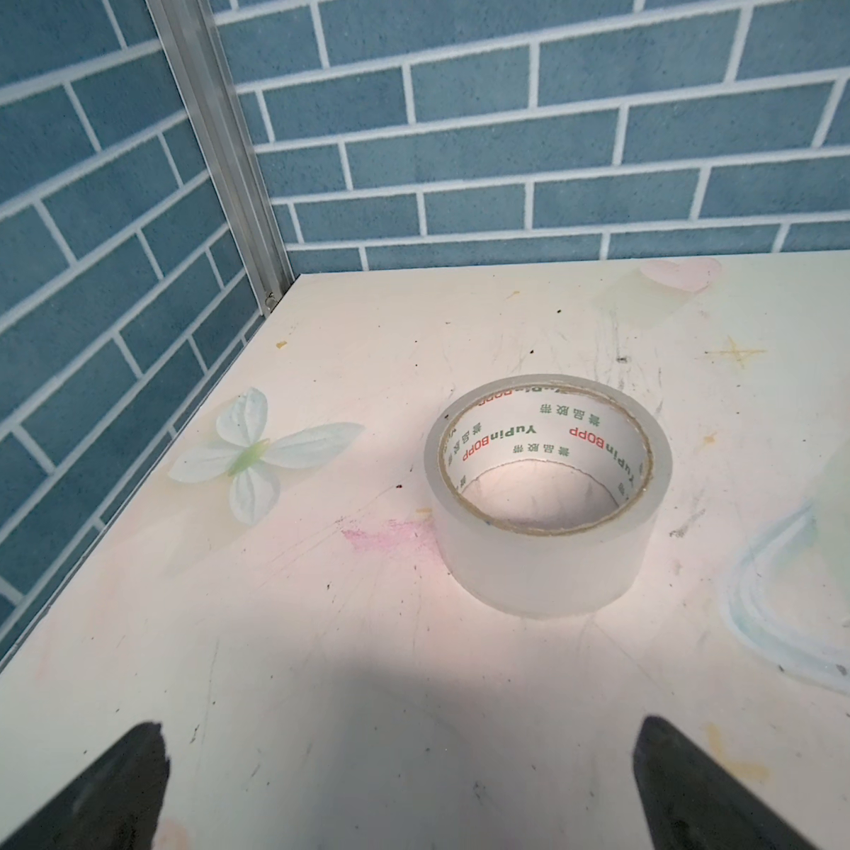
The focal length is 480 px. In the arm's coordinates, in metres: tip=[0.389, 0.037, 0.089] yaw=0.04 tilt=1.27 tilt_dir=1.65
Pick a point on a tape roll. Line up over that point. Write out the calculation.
Tape roll: pixel (547, 458)
Where the gripper would land: (427, 838)
Offset right in the picture ≈ 0.072 m
Offset up in the picture ≈ 0.146 m
Picture right, in the arm's axes = (cos(yaw), sin(yaw)) = (cos(0.04), sin(0.04)) = (0.999, 0.040)
Picture up, in the arm's axes = (-sin(yaw), cos(yaw)) = (-0.040, 0.999)
Move = offset right × picture right + offset up × picture up = 0.072 × (0.999, 0.040) + 0.146 × (-0.040, 0.999) = (0.066, 0.149) m
Target = tip + move = (0.389, 0.037) + (0.066, 0.149) = (0.455, 0.186) m
Distance to move = √(0.066² + 0.149²) = 0.163 m
Lined up to begin with (within 0.02 m)? 0.163 ≥ 0.02, so no
